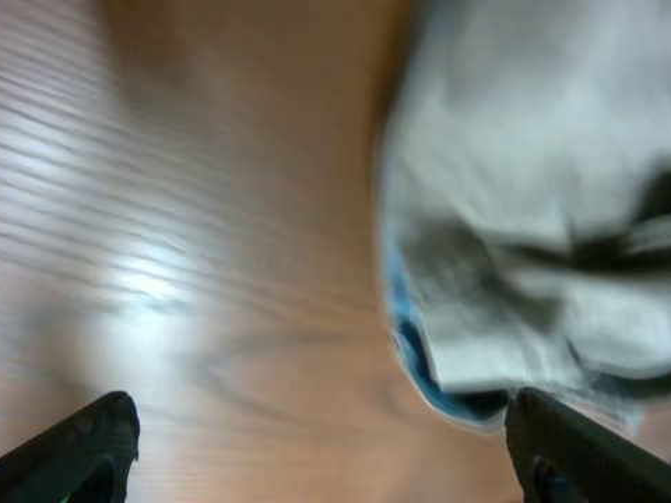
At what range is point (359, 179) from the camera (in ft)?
0.62

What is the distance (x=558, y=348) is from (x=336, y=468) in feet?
0.61

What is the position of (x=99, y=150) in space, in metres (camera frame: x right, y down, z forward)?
(-0.078, -0.034, 0.148)

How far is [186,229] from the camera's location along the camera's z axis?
0.17m

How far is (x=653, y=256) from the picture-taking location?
0.21m

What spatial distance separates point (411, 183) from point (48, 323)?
0.521 ft

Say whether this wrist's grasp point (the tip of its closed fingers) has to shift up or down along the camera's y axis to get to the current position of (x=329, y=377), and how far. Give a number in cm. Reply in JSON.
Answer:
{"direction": "down", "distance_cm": 3.7}

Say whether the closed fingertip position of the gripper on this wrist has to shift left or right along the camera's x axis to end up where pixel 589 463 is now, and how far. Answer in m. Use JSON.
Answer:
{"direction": "right", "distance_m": 0.042}

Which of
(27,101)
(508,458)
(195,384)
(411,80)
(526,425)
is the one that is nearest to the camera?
(526,425)

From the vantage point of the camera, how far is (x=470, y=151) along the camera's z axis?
0.19 meters

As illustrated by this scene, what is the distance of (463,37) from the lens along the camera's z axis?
16.2cm

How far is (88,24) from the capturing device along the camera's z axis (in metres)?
0.13

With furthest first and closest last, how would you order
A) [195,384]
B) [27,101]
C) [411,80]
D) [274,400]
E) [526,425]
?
[274,400] > [195,384] > [411,80] > [27,101] > [526,425]

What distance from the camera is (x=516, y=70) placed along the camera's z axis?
173 mm

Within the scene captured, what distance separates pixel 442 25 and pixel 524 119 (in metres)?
0.05

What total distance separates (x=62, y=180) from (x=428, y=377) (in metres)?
0.16

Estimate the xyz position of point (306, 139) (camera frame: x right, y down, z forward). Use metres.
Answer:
(-0.011, -0.042, 0.171)

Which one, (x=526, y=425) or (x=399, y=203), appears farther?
(x=399, y=203)

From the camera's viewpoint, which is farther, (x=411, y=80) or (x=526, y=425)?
(x=411, y=80)

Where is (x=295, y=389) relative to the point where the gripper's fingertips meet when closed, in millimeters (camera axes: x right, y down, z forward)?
(-19, 43, 157)

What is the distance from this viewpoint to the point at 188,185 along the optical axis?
0.17m

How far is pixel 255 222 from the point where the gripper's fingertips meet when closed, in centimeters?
10.4

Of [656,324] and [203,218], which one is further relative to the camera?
[656,324]

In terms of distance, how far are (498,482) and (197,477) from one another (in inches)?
11.73

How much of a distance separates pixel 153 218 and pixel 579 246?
0.625ft

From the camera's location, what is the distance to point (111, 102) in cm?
14.1

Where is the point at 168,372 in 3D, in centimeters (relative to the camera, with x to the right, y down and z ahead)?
(-8.0, 5.8, 21.3)
